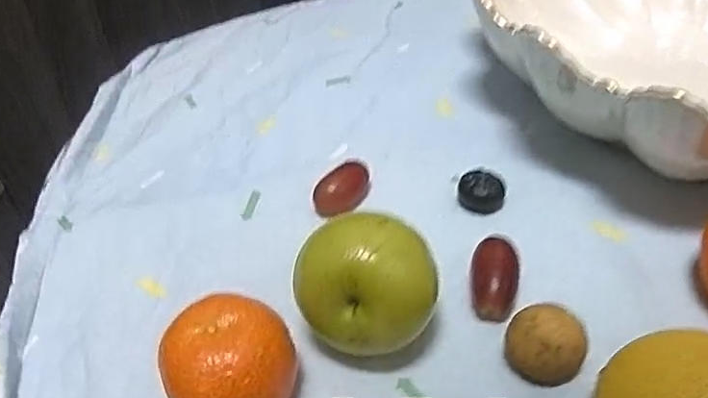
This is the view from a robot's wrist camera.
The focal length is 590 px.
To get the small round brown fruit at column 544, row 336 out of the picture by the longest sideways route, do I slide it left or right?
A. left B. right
A
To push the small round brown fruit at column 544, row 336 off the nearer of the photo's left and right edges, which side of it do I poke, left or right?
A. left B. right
A
